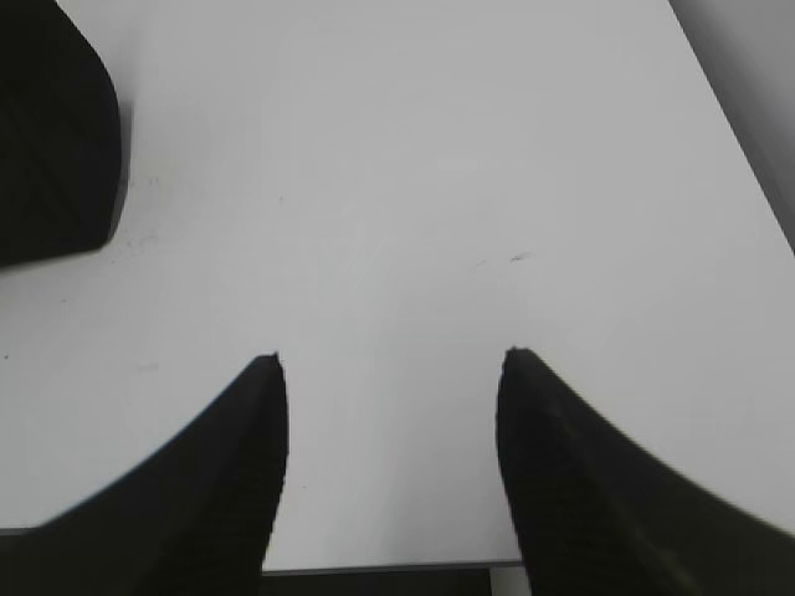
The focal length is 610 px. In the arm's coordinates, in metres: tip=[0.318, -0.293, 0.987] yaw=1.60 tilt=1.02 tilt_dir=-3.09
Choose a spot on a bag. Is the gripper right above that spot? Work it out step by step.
Bag: pixel (49, 126)
Where the gripper would land: (409, 571)
Gap right in the picture: about -0.201 m
Gap up in the picture: about 0.229 m
Picture right, in the arm's axes = (cos(yaw), sin(yaw)) = (cos(1.60), sin(1.60)) = (-0.029, 1.000)
Picture up, in the arm's axes = (-sin(yaw), cos(yaw)) = (-1.000, -0.029)
Move = gap right * picture right + gap up * picture up = -0.201 * (-0.029, 1.000) + 0.229 * (-1.000, -0.029) = (-0.223, -0.208) m
Target = tip + move = (0.318, -0.293) + (-0.223, -0.208) = (0.095, -0.501) m
Distance to move = sqrt((-0.223)^2 + (-0.208)^2) = 0.305 m
Lined up (within 0.02 m)? 0.305 >= 0.02, so no
